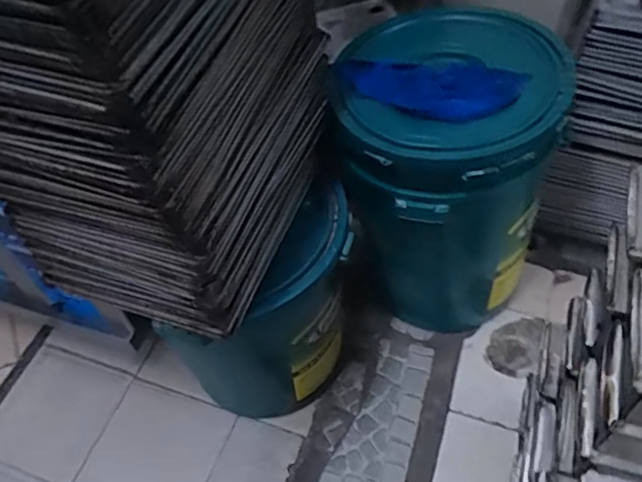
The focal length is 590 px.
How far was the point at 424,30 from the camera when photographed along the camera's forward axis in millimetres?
1184

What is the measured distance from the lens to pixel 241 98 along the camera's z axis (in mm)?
817

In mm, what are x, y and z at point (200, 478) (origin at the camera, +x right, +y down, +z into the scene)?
(-276, 547, 1349)

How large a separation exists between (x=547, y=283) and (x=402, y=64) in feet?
2.498

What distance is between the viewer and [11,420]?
155.9cm

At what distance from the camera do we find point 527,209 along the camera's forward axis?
3.966ft

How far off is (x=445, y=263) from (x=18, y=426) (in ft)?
3.857

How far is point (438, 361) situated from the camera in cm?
144.4

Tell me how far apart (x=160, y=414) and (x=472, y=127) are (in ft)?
3.203

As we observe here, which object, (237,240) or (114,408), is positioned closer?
(237,240)

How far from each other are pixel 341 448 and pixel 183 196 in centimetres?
85.8

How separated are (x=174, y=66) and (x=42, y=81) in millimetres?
137

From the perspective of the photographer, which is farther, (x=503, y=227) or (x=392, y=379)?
(x=392, y=379)

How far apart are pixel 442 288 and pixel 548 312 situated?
1.005 ft

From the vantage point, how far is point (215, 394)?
1413mm

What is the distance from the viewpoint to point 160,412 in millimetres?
1420

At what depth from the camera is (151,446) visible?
138.7 centimetres

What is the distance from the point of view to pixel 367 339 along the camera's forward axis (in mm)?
1485

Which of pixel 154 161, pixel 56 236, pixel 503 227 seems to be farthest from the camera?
pixel 503 227

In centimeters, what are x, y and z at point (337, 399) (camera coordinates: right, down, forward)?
(3.9, 38.7, 143.6)

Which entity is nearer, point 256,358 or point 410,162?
point 410,162

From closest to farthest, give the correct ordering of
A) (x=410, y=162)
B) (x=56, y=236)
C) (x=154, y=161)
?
1. (x=154, y=161)
2. (x=56, y=236)
3. (x=410, y=162)

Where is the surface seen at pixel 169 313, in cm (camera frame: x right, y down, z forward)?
(-24.3, 11.6, 94.1)
